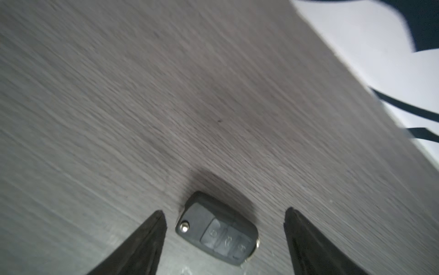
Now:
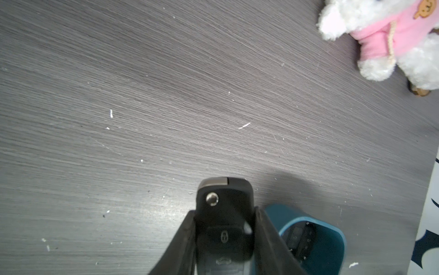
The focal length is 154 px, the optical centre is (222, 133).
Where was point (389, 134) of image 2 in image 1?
out of view
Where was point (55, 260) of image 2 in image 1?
out of view
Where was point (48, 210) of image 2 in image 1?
out of view
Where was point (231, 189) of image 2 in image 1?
moved
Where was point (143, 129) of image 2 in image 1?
out of view
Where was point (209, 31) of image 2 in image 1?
out of view
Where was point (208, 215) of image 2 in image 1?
moved
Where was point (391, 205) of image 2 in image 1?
out of view
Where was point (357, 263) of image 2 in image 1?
out of view
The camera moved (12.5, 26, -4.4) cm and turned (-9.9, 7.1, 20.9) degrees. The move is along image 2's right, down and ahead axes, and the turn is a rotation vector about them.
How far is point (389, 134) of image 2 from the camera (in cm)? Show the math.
Same point in image 1: out of view, so can't triangulate
Depth ≈ 39.2 cm
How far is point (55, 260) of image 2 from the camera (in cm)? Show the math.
Same point in image 1: out of view, so can't triangulate
Depth ≈ 18.6 cm
